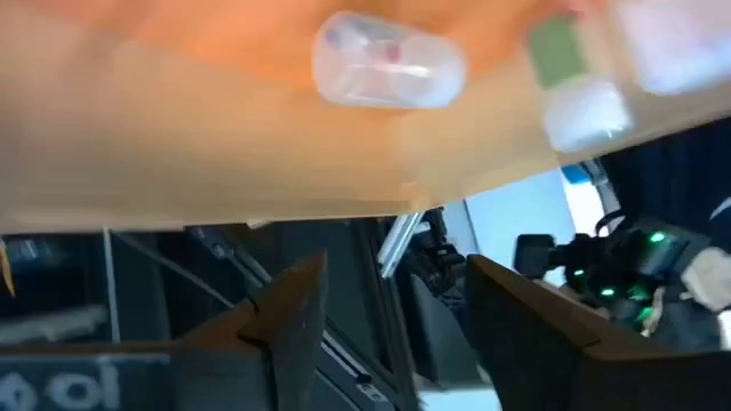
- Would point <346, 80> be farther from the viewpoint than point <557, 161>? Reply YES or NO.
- NO
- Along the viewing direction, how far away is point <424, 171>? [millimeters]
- 243 mm
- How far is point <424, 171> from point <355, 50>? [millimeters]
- 124 mm
